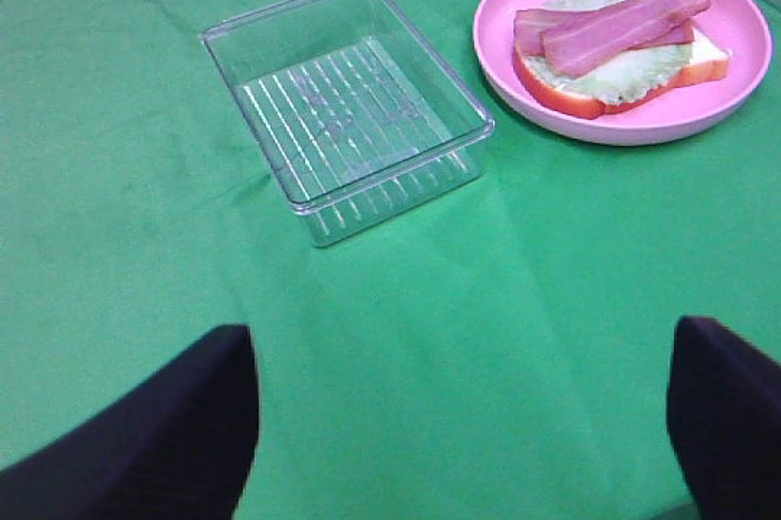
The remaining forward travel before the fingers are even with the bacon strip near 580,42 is 40.4 cm.
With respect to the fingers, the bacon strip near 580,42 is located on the right.
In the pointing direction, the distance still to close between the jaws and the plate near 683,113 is 37.6 cm.
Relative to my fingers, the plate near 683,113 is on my right.
